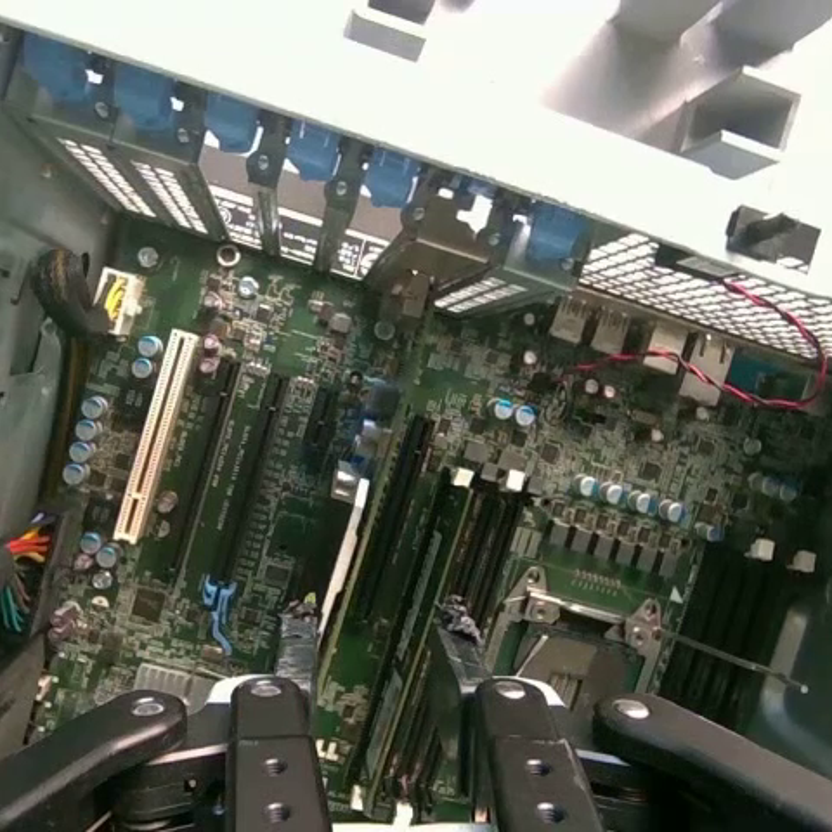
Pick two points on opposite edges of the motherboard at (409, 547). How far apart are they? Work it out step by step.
Actual size ≈ 27.2 cm
Edges: (69, 488), (689, 596)
Size in the image = √((689 − 69)² + (596 − 488)²) = 629 px
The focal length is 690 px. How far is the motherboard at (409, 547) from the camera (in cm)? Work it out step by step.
Distance = focal length × actual size ÷ size in the image = 690 × 27.2 ÷ 629 = 29.8 cm
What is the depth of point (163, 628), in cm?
28.5
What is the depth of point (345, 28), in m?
0.274
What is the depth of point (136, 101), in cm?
15.6
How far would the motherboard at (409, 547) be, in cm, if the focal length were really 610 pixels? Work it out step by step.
Distance = focal length × actual size ÷ size in the image = 610 × 27.2 ÷ 629 = 26.4 cm
